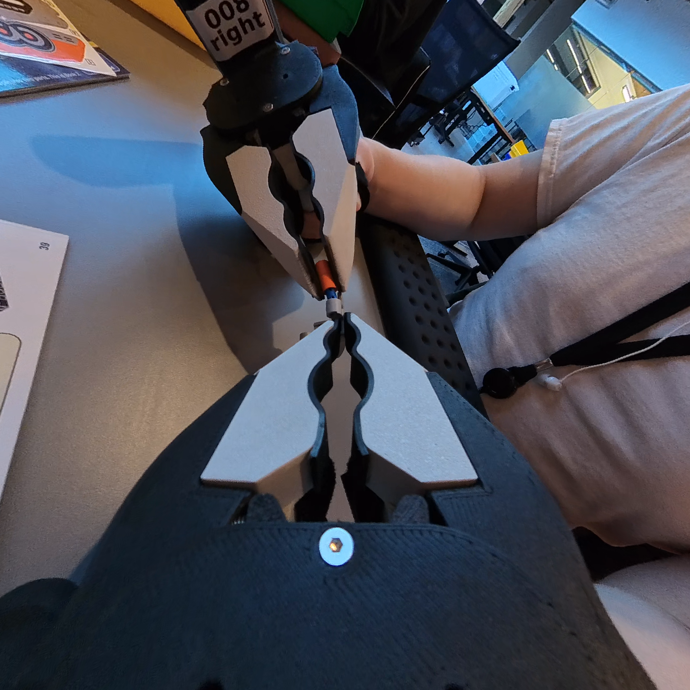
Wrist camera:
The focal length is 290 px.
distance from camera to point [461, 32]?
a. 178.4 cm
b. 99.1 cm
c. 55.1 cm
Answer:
b. 99.1 cm
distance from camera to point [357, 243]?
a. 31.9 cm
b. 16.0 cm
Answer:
a. 31.9 cm
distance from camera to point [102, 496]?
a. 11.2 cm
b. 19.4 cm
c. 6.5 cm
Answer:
a. 11.2 cm
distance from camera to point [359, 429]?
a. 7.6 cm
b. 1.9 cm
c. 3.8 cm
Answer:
a. 7.6 cm
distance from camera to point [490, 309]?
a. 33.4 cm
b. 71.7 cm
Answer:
a. 33.4 cm
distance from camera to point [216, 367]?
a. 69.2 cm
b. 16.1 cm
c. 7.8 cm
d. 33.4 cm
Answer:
b. 16.1 cm
